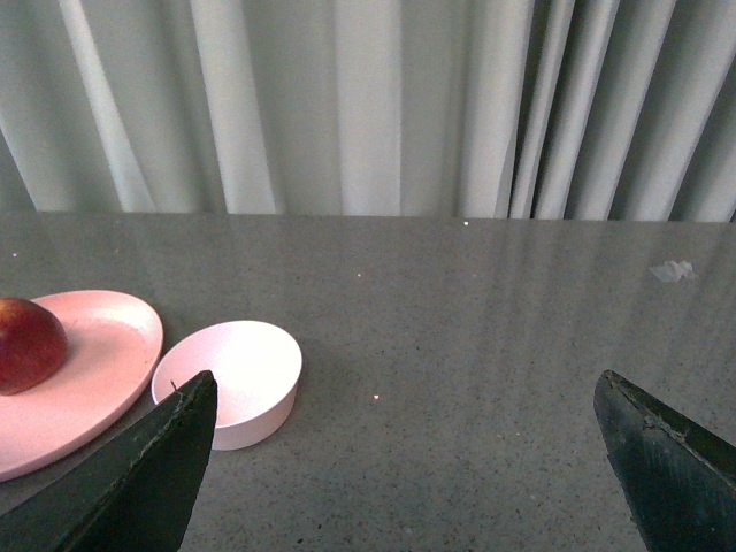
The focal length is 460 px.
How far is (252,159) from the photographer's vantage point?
2.260 feet

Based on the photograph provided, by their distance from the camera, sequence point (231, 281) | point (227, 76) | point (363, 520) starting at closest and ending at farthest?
1. point (363, 520)
2. point (231, 281)
3. point (227, 76)

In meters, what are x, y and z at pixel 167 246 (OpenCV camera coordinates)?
(-0.287, -0.050, 0.652)

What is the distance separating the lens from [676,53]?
0.575 meters

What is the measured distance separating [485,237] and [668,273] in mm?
239

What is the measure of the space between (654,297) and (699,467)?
55.2 cm

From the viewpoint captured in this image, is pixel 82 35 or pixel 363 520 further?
pixel 82 35

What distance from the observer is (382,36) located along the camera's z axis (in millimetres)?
581

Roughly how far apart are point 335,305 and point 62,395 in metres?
0.277

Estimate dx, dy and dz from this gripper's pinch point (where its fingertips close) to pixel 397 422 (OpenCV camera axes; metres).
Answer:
(0.017, 0.097, 0.287)

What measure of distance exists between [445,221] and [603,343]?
0.322 metres

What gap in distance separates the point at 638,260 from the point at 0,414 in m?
0.733

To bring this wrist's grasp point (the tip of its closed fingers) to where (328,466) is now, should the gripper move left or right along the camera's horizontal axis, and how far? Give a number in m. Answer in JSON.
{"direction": "left", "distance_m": 0.039}

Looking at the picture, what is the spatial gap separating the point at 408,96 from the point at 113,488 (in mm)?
636

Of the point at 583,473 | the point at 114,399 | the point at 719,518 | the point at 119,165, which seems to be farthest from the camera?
the point at 119,165

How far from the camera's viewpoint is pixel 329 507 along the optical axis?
324mm

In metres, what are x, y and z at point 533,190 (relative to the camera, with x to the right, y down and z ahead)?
(0.245, -0.136, 0.680)

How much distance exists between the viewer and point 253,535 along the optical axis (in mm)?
308

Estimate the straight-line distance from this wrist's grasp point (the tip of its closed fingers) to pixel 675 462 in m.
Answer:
0.051

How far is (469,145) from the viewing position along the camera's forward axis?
0.657 meters

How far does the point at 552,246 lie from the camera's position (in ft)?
2.132

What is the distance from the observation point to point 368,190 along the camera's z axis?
0.713m

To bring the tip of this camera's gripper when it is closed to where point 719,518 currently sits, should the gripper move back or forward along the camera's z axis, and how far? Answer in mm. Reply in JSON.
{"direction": "back", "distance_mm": 31}

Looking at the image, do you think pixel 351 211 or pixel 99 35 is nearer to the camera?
pixel 99 35

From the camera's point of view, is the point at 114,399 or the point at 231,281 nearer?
the point at 114,399

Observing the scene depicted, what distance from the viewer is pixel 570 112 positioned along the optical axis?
23.71 inches

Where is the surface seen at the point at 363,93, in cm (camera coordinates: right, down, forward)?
(-0.6, -25.8, 62.7)
